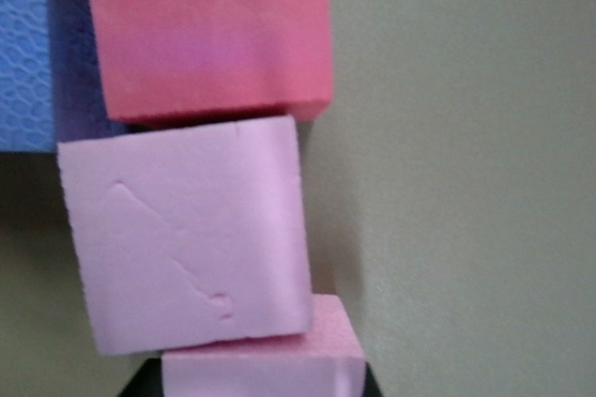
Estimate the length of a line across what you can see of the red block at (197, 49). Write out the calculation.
Actual size: about 5.8 cm
Opposite edges: (97, 49), (331, 49)
Apparent size = 331 - 97 = 234 px
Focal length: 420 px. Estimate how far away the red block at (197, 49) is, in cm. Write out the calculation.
Depth = focal length * actual size / apparent size = 420 * 5.8 / 234 = 10.4 cm
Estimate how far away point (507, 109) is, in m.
0.165
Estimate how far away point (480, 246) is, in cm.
17.5
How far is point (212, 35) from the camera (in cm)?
10.3
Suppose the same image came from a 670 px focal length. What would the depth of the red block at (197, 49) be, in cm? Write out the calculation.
Depth = focal length * actual size / apparent size = 670 * 5.8 / 234 = 16.6 cm
